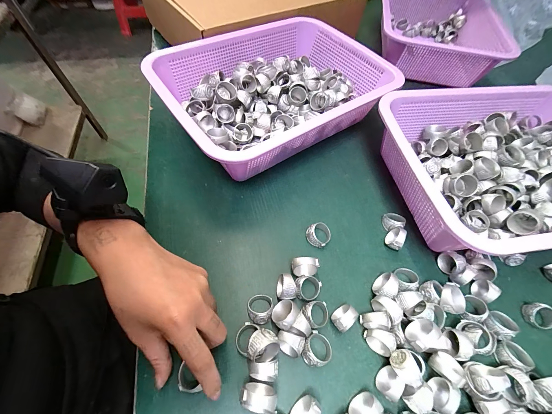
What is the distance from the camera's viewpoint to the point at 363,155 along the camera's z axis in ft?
1.22

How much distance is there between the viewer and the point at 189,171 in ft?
1.07

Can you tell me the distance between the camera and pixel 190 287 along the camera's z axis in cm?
19.2

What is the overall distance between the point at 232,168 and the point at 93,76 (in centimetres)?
179.0

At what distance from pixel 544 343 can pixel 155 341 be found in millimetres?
363

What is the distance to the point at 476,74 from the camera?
44.2 cm

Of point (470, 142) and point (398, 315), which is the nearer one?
point (398, 315)

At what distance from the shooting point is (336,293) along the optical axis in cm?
25.7

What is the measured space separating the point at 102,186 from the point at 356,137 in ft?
1.13

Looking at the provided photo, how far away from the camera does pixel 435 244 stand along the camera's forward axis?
0.27 metres

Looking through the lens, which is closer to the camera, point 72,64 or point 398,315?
point 398,315

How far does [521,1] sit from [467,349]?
866mm

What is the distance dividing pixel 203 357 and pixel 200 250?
12.0 centimetres

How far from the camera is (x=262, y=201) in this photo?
31.3 centimetres

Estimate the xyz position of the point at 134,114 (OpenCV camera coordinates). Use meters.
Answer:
(-0.770, -0.505, 1.337)

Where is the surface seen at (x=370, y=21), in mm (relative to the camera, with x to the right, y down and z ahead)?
(237, -467, 616)

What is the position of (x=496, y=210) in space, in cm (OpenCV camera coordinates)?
(24.8, 0.4, 27.5)

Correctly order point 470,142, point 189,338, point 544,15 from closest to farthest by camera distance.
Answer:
point 189,338, point 470,142, point 544,15

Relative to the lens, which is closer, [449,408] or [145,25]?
[449,408]

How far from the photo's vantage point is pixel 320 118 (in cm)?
27.9

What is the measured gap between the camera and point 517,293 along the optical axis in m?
0.27

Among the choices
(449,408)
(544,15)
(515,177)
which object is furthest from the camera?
(544,15)

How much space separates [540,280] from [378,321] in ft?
0.71
